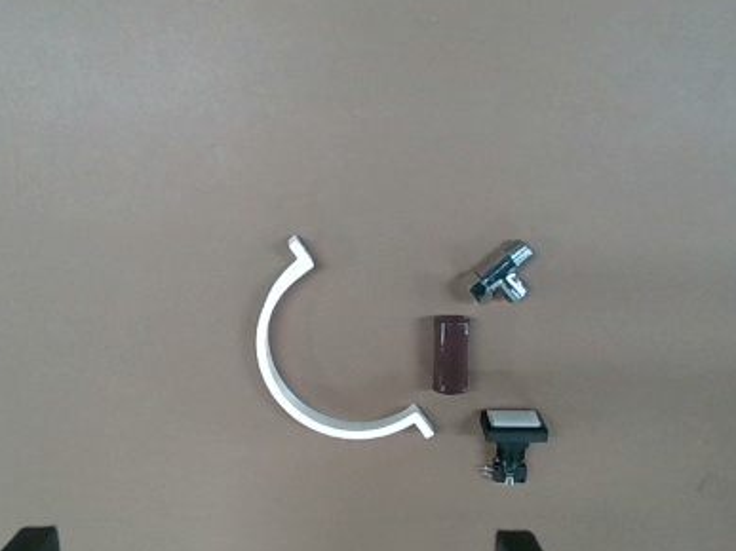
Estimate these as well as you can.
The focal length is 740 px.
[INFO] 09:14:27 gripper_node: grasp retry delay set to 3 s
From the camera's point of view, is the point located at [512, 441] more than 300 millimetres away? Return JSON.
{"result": true}
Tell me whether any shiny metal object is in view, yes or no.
Yes, a metal fitting.
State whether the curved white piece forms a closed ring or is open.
It is open, with a wide gap between its two ends.
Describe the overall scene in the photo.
A few small hardware-like parts lie spread out on a plain brownish surface. There is a white curved piece, a shiny metal T-shaped fitting, a dark reddish-brown cylinder and a black part with a pale rectangular top. Two dark tips, probably from the gripper, show at the bottom edge.
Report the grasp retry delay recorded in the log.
The grasp retry delay is 3 s.
